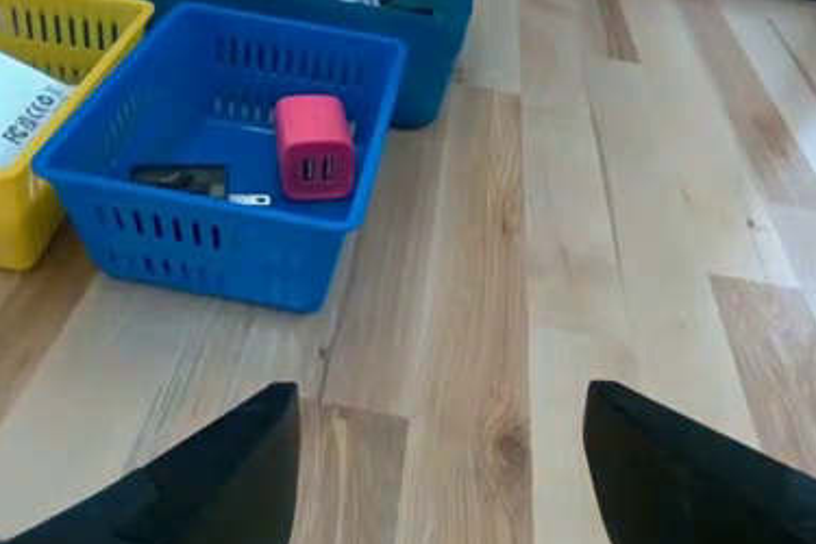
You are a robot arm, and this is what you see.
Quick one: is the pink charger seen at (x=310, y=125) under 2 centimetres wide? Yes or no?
No.

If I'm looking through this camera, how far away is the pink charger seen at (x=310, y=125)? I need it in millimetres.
Approximately 311 millimetres.

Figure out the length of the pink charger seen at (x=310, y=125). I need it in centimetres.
Approximately 4.6 centimetres.

